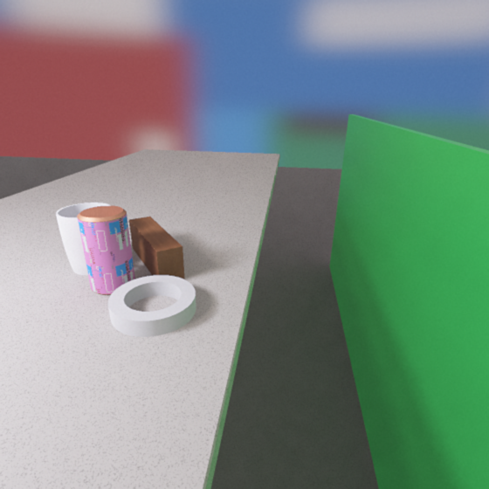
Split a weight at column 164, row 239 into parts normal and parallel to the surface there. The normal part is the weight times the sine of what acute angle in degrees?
90

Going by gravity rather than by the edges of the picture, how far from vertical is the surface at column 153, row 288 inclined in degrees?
0

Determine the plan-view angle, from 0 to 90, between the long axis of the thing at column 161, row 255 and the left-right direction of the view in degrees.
59

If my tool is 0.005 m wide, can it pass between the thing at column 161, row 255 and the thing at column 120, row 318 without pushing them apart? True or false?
true

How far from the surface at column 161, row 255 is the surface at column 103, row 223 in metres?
0.098

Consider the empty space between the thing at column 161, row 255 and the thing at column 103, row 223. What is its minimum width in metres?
0.029

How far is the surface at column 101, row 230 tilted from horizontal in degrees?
90

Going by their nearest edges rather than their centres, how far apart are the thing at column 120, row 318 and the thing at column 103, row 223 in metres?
0.013

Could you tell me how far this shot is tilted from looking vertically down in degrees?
67

